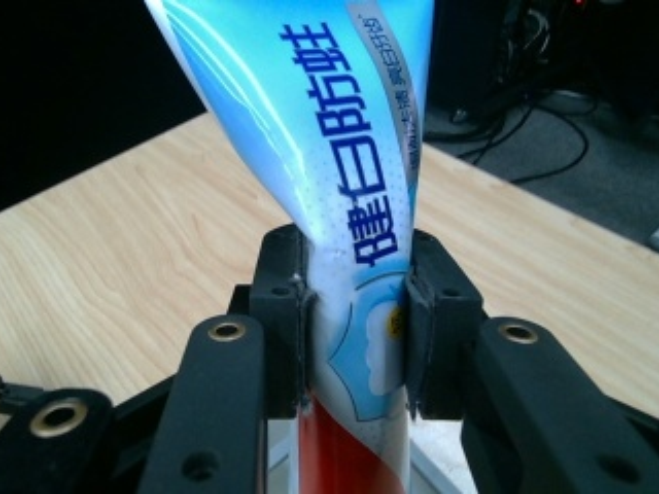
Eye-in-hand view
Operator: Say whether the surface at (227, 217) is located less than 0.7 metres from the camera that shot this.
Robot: Yes.
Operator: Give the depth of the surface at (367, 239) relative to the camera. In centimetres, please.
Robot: About 8.3 centimetres.
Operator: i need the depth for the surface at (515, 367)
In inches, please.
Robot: About 2.6 inches.
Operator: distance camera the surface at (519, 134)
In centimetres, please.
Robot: About 161.6 centimetres.
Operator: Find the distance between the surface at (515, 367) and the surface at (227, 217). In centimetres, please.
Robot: About 36.9 centimetres.
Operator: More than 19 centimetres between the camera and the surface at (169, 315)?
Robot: Yes.
